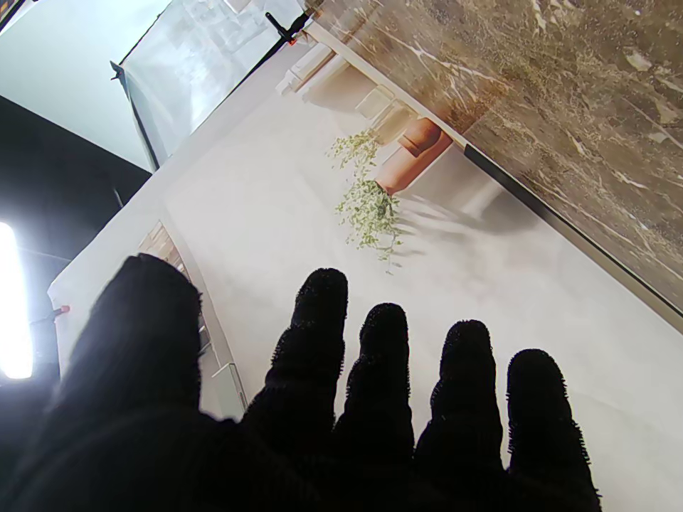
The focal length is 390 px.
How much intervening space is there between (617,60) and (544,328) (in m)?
0.42

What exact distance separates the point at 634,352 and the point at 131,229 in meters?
1.26

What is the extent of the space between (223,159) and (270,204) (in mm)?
270

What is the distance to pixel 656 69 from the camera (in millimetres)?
197

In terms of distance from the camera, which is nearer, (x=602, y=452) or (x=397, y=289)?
(x=602, y=452)

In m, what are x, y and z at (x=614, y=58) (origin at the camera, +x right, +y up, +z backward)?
(0.152, 0.110, -0.215)

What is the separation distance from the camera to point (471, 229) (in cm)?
65.7

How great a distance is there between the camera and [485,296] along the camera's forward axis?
608mm

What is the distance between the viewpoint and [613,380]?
0.49 m

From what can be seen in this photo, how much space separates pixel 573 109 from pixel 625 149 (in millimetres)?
47

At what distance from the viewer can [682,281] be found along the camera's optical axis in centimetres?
34.9

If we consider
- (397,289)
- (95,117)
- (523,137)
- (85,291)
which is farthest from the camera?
(95,117)

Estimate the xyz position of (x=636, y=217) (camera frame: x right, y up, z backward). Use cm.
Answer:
(25.8, 3.3, -33.6)

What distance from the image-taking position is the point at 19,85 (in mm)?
3081

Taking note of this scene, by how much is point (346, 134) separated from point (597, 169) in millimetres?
622

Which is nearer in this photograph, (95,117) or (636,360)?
(636,360)

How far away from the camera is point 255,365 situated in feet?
2.56

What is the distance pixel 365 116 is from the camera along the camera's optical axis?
853 mm

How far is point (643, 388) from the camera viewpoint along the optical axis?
0.47 meters

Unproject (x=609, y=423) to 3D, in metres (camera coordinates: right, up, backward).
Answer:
(0.333, -0.209, -0.474)

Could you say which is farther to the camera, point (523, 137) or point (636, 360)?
point (636, 360)

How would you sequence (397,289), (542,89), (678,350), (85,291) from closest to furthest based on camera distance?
(542,89) → (678,350) → (397,289) → (85,291)

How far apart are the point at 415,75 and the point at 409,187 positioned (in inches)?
9.26
